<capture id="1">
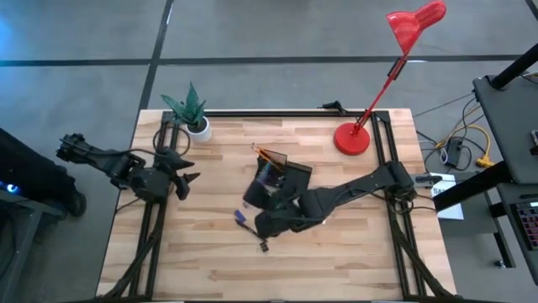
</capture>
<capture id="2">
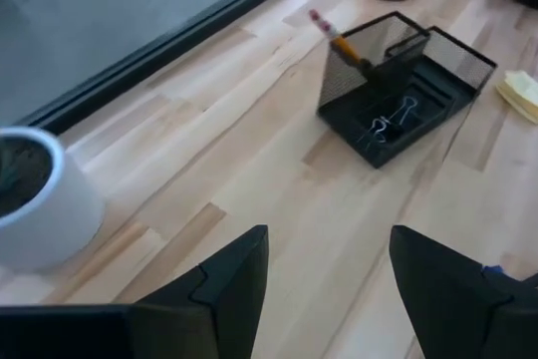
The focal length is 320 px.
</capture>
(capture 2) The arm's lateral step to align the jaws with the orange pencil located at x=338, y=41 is 24 millimeters to the right.
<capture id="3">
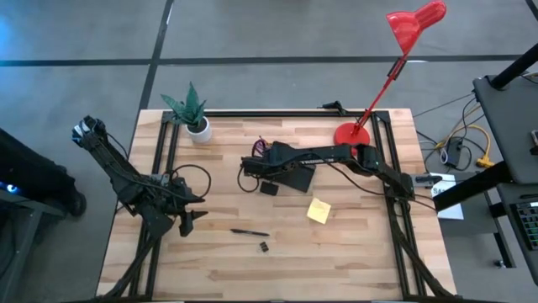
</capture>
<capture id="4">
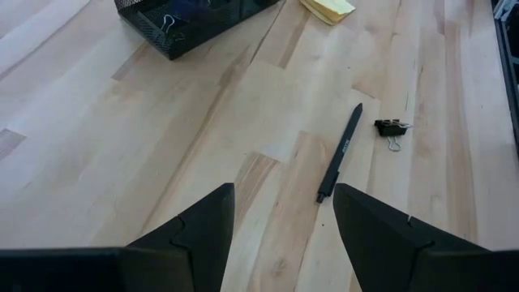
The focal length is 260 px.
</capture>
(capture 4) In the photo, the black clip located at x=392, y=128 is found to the right of the gripper.
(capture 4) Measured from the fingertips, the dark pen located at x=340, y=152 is 197 millimeters away.
